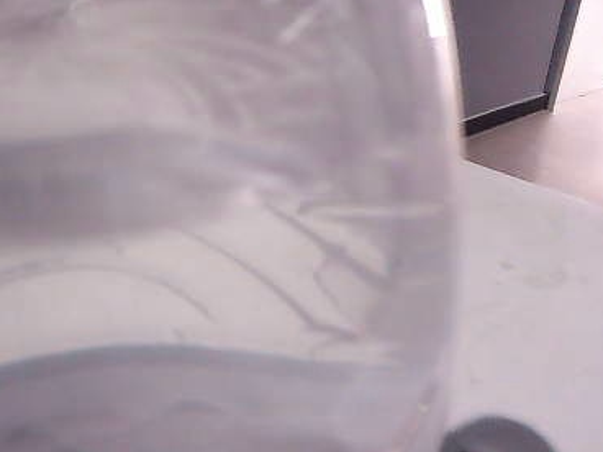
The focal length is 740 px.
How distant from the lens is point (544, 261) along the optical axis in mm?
336

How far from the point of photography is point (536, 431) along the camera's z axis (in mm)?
254

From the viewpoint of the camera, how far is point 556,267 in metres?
0.332

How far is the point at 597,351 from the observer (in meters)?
0.289

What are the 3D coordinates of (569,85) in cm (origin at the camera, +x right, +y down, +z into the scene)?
(82.6, -43.6, 237.0)

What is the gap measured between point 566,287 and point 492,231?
0.146ft

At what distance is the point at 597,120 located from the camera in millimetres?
2292

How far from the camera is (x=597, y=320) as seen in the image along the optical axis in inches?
12.00

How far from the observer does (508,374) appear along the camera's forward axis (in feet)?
0.903

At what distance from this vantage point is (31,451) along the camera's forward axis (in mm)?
220

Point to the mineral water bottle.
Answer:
(72, 243)

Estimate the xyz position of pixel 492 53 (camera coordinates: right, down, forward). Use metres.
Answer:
(0.495, -0.451, 1.970)
